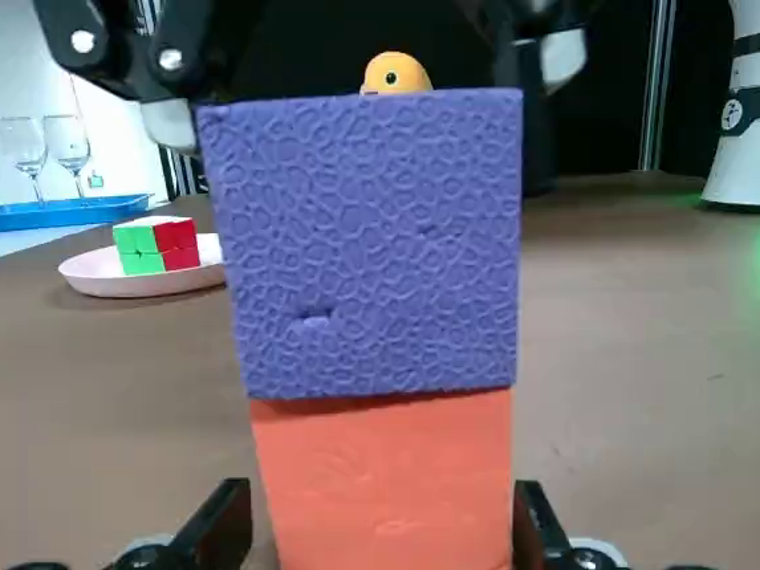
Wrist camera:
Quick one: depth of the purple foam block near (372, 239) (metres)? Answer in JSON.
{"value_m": 0.107}
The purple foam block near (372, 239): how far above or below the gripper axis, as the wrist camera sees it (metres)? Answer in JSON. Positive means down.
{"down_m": -0.074}
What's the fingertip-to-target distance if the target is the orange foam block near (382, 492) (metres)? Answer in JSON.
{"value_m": 0.029}
